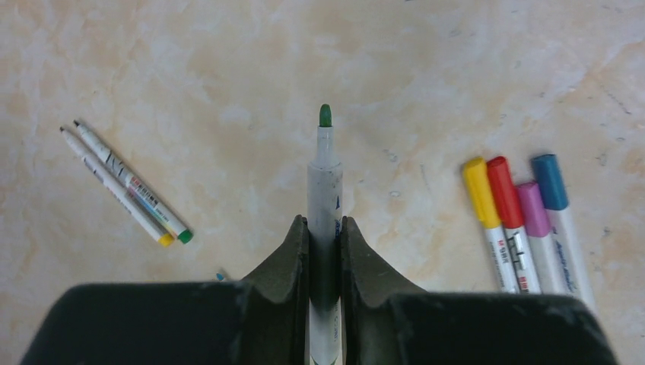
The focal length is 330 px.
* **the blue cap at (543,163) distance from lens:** 7.1 inches.
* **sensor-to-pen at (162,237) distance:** 10.4 inches.
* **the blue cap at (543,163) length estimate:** 1.3 inches.
